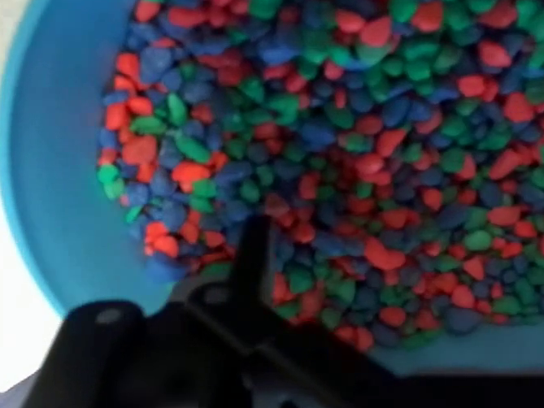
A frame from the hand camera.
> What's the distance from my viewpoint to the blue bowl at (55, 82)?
5.0 inches
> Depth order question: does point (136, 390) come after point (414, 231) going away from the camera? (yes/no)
No
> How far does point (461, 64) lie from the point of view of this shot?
5.6 inches
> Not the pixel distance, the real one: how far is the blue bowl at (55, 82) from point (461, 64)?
3.7 inches
